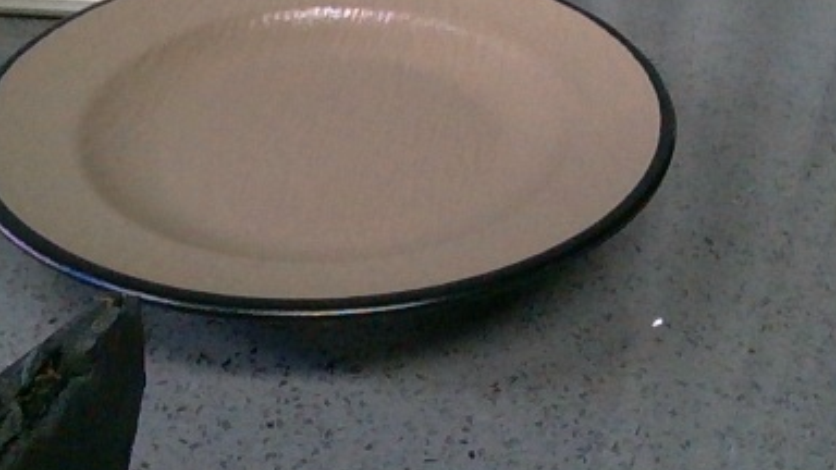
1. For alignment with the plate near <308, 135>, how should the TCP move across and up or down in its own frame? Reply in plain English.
The in-plane displacement from the gripper axis to the plate near <308, 135> amounts to 1.7 inches to the left and 3.5 inches down.
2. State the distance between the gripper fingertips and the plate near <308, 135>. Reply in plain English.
Straight-line range from the fingertips to the plate near <308, 135>: 8.4 inches.
